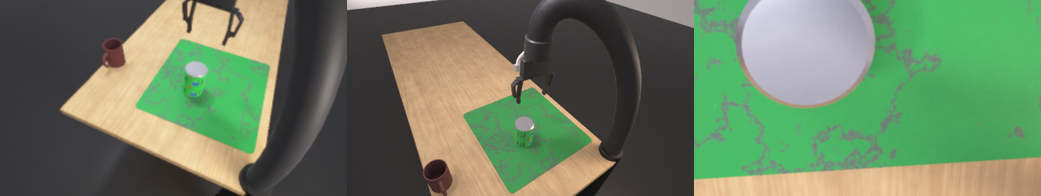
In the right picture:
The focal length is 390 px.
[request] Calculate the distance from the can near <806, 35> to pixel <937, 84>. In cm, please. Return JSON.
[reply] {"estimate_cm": 17.3}
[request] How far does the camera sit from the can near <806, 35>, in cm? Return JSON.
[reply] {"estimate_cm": 19.4}
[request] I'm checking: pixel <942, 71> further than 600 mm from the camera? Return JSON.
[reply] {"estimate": false}
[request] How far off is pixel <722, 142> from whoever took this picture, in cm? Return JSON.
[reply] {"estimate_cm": 33.7}
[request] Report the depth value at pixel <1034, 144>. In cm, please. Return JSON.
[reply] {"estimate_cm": 38.0}
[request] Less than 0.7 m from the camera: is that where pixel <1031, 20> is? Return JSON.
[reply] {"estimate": true}
